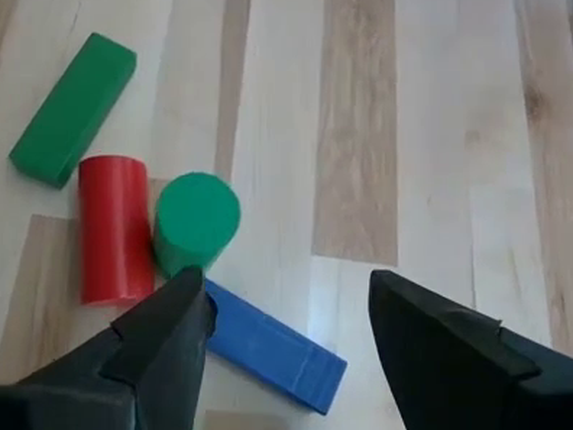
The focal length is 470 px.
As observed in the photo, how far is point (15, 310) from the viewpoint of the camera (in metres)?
0.187

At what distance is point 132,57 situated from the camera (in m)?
0.221

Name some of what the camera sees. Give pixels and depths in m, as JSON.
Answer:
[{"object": "red cylinder", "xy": [113, 226], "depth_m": 0.183}, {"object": "green bar", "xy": [74, 107], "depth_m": 0.205}, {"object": "blue bar", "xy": [269, 346], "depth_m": 0.199}, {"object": "upright green cylinder", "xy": [197, 219], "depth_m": 0.160}]

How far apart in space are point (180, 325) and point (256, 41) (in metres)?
0.215

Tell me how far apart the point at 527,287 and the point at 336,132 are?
131 mm

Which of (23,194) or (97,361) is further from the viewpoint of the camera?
(23,194)

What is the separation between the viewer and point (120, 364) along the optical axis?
6.2 cm

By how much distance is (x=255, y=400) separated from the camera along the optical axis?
20.5 cm

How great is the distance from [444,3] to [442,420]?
29.5cm

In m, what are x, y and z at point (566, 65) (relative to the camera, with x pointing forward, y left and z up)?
(0.321, -0.182, 0.098)

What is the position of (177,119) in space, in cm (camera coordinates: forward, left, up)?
(23.2, 5.5, 4.8)

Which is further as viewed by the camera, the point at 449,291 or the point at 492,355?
the point at 449,291

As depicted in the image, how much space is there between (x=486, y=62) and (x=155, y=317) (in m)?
0.290

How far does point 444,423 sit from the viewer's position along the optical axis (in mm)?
77

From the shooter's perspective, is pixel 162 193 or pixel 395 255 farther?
pixel 395 255

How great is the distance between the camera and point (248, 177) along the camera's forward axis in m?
0.234

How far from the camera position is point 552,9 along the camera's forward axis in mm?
334

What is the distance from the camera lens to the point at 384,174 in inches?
10.12
